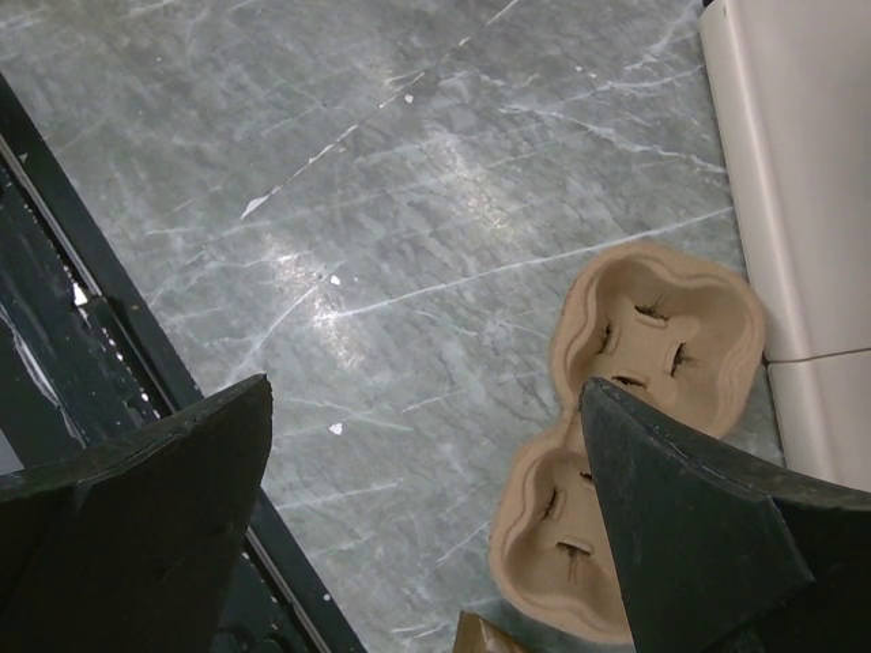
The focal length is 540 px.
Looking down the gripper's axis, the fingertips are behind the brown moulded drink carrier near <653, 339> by 0.12 m.
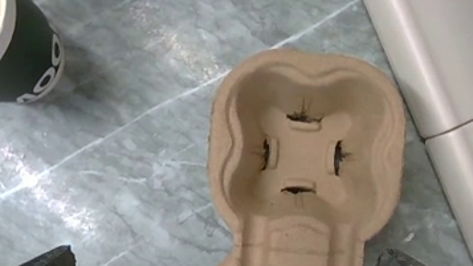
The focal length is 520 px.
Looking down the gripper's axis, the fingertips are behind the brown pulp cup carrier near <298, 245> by 0.08 m.
